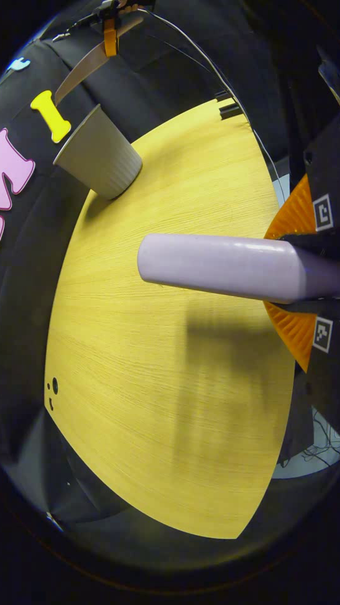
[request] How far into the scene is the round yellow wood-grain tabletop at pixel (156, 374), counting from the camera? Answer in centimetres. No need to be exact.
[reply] 26 cm or so.
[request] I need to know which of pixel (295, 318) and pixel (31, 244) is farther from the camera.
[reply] Pixel (31, 244), by depth.
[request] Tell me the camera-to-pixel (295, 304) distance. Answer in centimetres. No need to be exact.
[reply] 9 cm from the camera.
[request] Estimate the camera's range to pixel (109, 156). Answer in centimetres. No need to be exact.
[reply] That's 37 cm.
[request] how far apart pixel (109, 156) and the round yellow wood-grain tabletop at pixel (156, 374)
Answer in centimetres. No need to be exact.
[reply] Around 49 cm, point to point.
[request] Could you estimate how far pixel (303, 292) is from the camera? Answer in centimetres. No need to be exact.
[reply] That's 9 cm.
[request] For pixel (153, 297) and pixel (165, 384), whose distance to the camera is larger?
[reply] It's pixel (153, 297).
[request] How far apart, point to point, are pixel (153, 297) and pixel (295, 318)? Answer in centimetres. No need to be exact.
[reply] Just about 23 cm.
